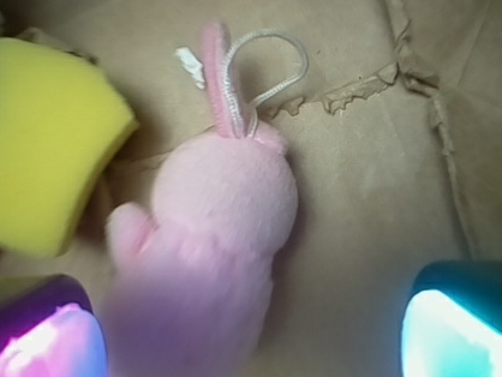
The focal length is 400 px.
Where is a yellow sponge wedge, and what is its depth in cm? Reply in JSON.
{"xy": [59, 121], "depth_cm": 10.4}
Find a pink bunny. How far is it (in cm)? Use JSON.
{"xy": [183, 313], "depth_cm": 8.7}
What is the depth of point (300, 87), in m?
0.127
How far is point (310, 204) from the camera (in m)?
0.124
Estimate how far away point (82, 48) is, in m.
0.140
